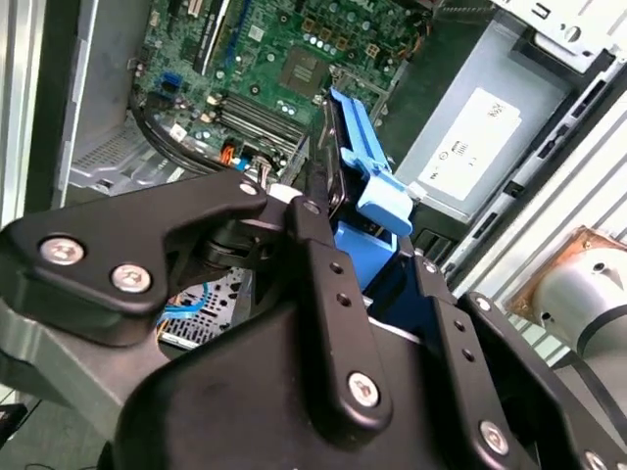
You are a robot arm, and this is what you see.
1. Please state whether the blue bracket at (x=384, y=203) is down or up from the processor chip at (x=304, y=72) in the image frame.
down
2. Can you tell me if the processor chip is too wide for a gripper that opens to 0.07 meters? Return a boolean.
false
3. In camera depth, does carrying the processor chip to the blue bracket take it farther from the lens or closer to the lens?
closer
